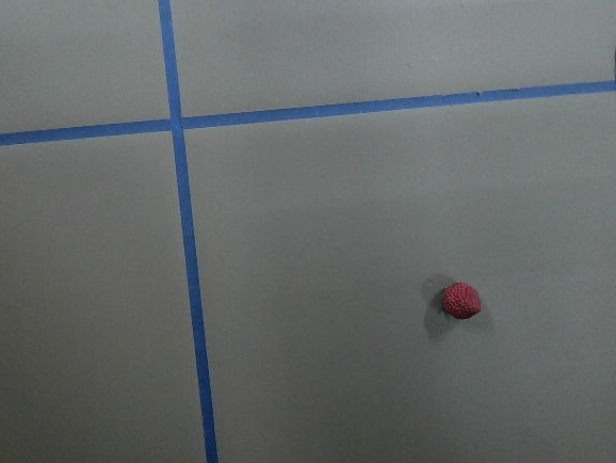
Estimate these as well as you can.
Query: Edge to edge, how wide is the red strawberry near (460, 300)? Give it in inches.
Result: ~1.1 in.
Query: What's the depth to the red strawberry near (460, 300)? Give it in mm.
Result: ~413 mm.
